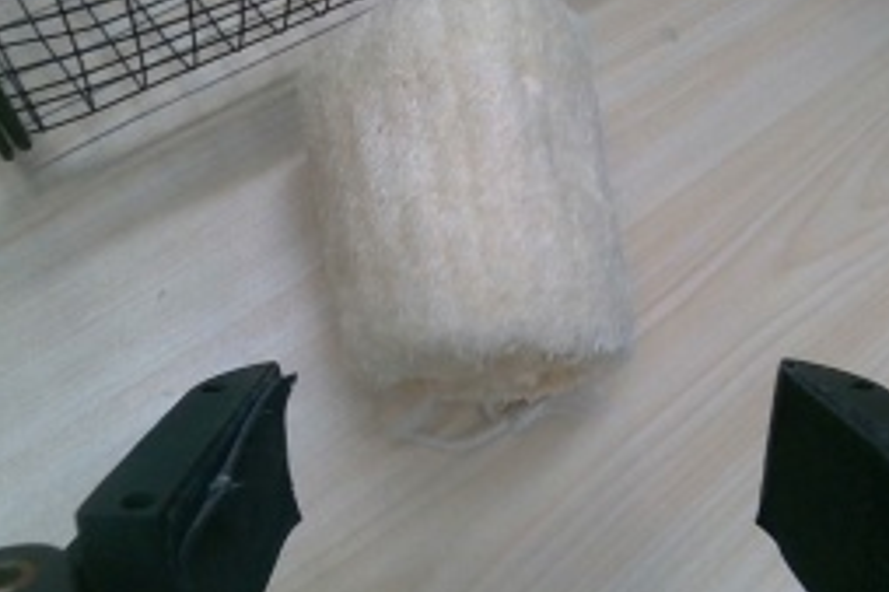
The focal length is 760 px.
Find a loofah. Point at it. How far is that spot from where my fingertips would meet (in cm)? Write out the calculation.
Where the fingertips would meet: at (524, 408), depth ~ 11.2 cm
Loofah: at (446, 89), depth ~ 14.2 cm
Forward = object depth - fingertip depth = 14.2 - 11.2 = 3.0 cm
Right of the fingertips ~ -1.2 cm
Down from the fingertips ~ -5.8 cm
Total distance = sqrt(forward**2 + right**2 + down**2) = sqrt(3.0**2 + (-1.2)**2 + (-5.8)**2) = 6.6 cm
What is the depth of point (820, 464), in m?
0.086
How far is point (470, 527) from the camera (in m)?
0.181
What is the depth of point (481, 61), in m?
0.142
